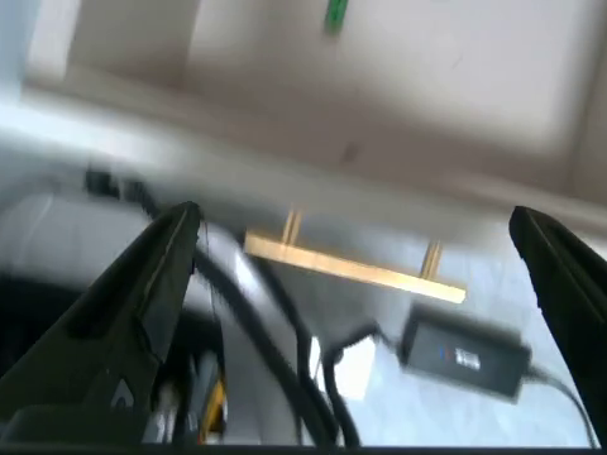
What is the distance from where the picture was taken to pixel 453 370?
720 mm

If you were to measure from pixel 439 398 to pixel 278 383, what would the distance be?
391mm

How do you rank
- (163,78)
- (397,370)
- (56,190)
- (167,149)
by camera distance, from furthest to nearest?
(397,370) > (56,190) > (163,78) > (167,149)

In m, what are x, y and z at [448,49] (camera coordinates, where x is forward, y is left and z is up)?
(0.311, -0.112, 0.138)

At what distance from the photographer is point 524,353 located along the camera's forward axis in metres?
0.712

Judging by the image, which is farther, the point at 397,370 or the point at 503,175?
the point at 397,370

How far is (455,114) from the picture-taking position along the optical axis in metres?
0.314

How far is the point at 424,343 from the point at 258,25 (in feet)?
1.953

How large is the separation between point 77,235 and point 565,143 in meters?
0.511

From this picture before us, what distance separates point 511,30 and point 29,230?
54.1 centimetres

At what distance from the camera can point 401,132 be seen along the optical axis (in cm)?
31.5

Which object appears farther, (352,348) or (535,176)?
(352,348)

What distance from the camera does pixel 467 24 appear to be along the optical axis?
1.015ft

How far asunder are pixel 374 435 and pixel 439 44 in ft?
2.273

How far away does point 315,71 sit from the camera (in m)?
0.311

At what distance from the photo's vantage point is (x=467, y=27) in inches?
12.18

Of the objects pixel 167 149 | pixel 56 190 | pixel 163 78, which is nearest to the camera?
pixel 167 149

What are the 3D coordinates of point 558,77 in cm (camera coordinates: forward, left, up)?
(31.2, -20.1, 11.9)

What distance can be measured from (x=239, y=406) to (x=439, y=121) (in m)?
0.387

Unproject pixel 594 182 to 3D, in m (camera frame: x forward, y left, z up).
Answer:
(0.288, -0.213, 0.033)

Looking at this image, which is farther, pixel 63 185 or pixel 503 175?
pixel 63 185

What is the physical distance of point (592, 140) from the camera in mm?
300

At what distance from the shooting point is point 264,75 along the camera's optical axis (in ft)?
1.019
